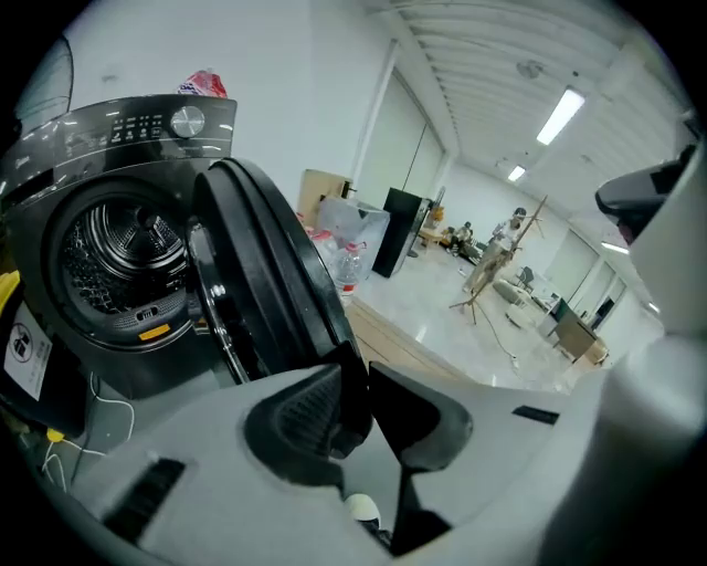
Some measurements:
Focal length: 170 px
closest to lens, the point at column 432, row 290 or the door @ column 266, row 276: door @ column 266, row 276
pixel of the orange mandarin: No orange mandarin in view
